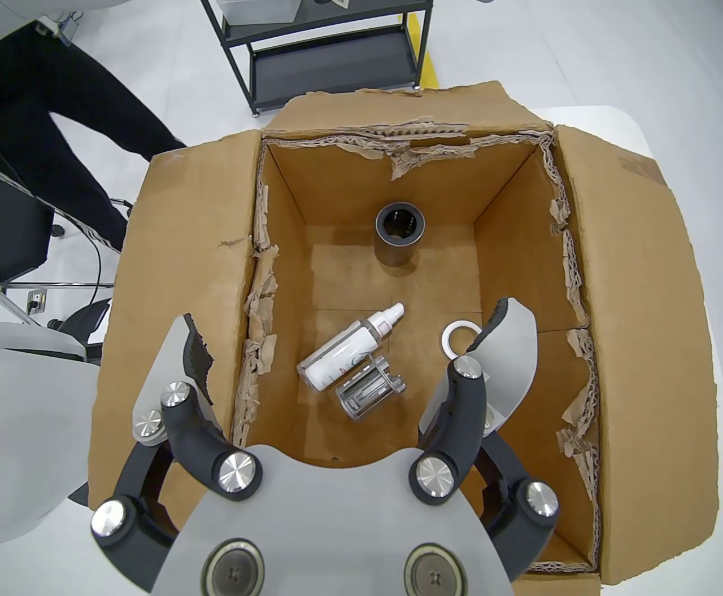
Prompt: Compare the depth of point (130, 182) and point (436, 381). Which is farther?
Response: Point (130, 182)

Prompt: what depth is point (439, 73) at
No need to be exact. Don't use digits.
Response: Forty-eight inches

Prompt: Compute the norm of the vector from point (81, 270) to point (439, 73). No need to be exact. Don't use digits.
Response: Seventy-three inches

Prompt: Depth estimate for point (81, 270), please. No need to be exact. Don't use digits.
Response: Forty-five inches

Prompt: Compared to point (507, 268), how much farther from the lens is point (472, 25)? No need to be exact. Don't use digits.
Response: Forty inches

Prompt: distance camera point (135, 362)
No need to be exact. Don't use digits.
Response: Eight inches

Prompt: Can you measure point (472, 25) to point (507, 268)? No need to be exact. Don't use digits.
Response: Sixty-eight inches

